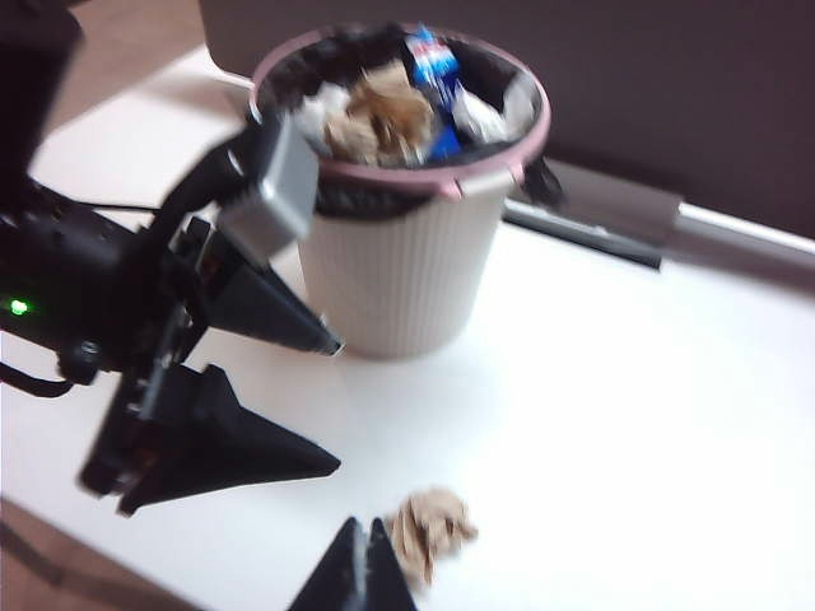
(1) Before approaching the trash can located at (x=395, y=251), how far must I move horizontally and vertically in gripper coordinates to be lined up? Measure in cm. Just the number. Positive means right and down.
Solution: [-1.4, 12.9]
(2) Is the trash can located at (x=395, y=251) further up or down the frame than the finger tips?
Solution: Up.
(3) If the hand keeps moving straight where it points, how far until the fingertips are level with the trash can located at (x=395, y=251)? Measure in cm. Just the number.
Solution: 36.2
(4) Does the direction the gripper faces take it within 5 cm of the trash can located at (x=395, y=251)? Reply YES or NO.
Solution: NO.
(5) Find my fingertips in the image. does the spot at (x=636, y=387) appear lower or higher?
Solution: Higher.
